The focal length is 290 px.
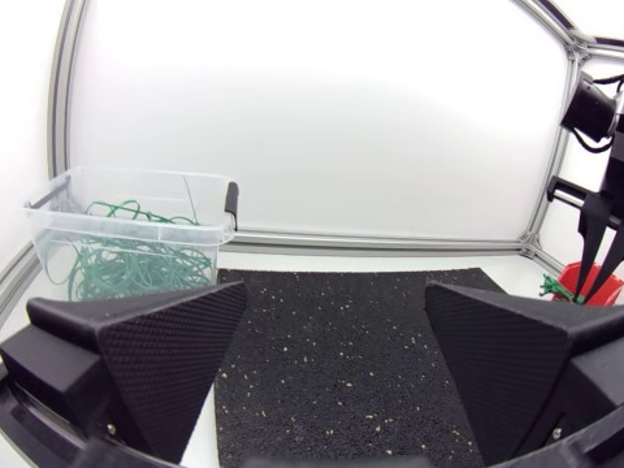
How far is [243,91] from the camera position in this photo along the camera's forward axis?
1.583 ft

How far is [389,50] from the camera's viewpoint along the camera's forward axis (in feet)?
1.618

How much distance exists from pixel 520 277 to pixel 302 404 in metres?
0.703

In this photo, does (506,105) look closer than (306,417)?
No

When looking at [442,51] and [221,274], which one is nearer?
[221,274]

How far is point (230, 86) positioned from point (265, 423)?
51.6 centimetres

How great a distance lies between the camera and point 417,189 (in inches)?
25.92

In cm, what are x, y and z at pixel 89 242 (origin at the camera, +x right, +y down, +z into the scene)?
(-23.8, 1.4, 24.8)

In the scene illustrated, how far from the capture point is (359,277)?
1.802ft

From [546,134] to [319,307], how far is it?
87.1 cm

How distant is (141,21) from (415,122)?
1.980 ft

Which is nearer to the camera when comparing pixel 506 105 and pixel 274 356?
pixel 274 356

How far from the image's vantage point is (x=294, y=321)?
1.344 feet

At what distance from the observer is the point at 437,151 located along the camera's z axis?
0.624 meters

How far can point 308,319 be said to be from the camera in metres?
0.420

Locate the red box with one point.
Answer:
(592, 278)

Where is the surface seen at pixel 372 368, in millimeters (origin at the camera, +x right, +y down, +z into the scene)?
(75, 175, 348)

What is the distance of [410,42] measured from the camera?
0.490 meters
